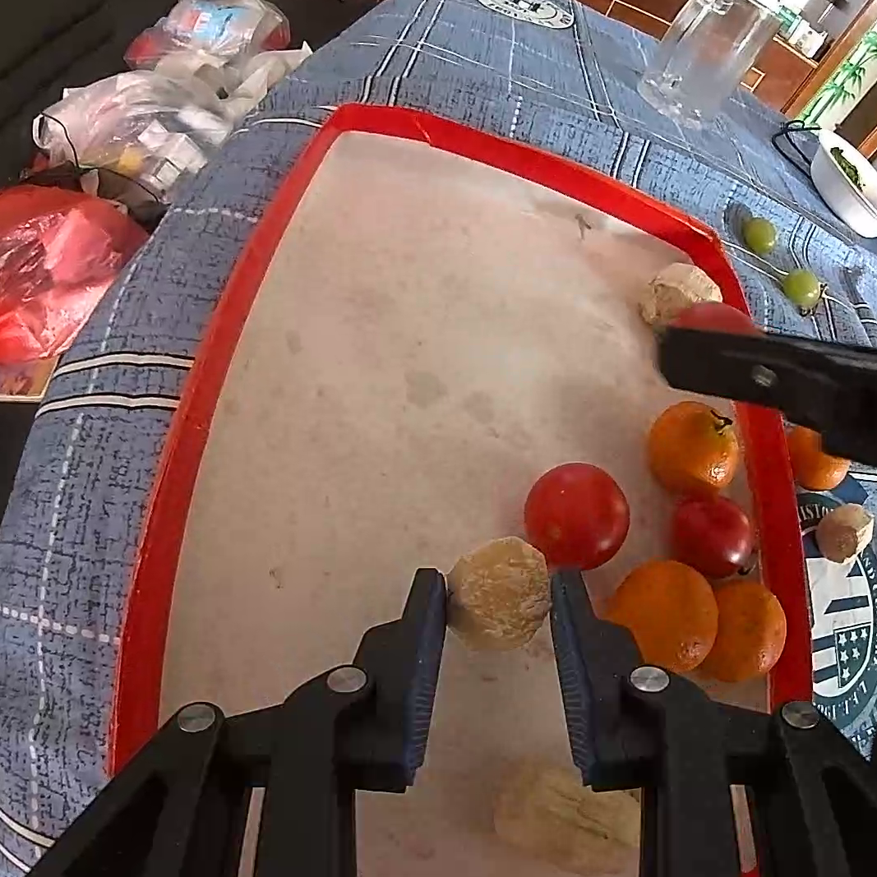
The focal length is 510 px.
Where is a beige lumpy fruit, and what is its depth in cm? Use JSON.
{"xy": [499, 604], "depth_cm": 11.2}
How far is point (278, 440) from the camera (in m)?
0.14
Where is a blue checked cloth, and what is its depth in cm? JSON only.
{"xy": [505, 78], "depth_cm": 29.7}
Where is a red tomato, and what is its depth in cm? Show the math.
Location: (575, 515)
Opposite edges: (523, 516), (630, 516)
Apparent size = 630 - 523 = 107 px
Physical size ≈ 3.2 cm
Distance = focal length · physical size / apparent size = 510 · 3.2 / 107 = 15.3 cm
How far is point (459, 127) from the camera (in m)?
0.19
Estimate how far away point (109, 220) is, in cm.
39.1
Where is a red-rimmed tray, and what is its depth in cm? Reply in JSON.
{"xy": [234, 308], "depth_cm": 13.1}
